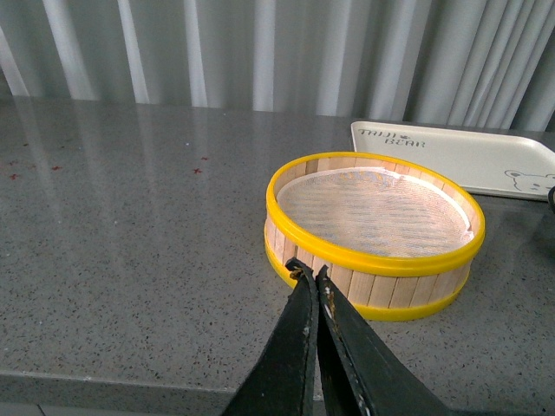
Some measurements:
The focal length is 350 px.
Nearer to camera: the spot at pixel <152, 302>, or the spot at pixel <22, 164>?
The nearer one is the spot at pixel <152, 302>.

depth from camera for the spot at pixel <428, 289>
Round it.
It's roughly 29 cm from the lens.

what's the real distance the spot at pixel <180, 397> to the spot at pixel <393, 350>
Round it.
About 17 cm, straight-line.

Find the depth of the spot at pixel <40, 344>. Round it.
Its depth is about 26 cm.

